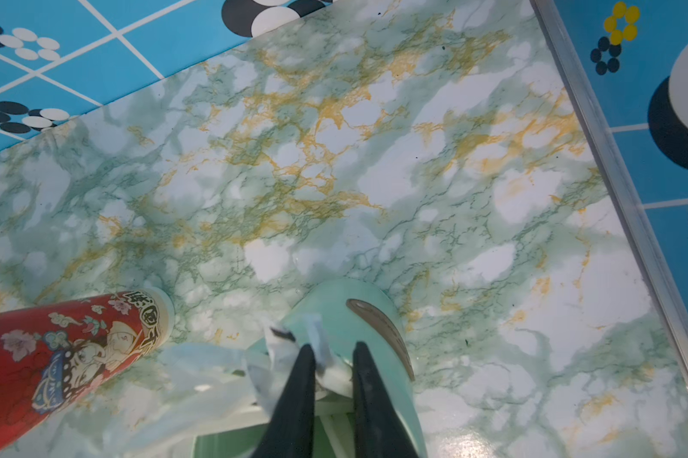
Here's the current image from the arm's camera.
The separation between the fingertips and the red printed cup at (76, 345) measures 204 millimeters.
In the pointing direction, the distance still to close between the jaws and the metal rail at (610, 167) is 189 millimeters.
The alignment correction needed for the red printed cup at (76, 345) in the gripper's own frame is 172 millimeters left and 85 millimeters down.
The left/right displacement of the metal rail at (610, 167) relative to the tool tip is 262 millimeters right.
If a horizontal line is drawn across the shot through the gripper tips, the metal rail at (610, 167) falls above it.
